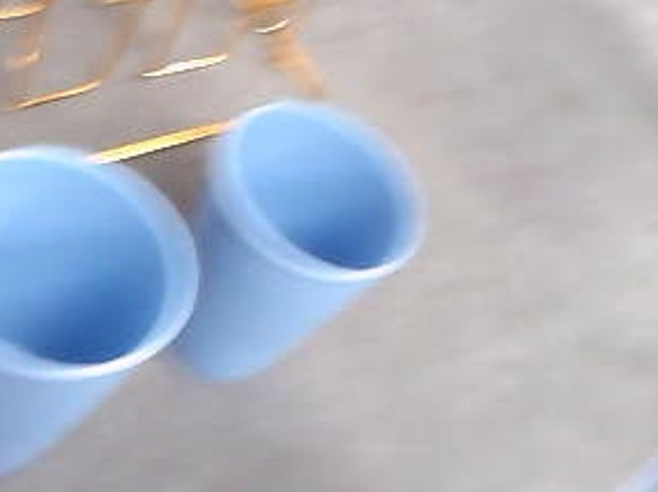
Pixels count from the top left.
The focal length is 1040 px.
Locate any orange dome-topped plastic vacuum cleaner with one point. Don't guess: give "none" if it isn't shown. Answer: none
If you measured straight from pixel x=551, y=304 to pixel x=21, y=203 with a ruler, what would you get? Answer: 0.328 meters.
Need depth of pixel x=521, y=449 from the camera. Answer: 0.513 meters.
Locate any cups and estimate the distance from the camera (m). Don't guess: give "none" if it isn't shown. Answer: x=47, y=274, 0.380 meters
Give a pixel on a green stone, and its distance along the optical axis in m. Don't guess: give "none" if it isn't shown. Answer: none
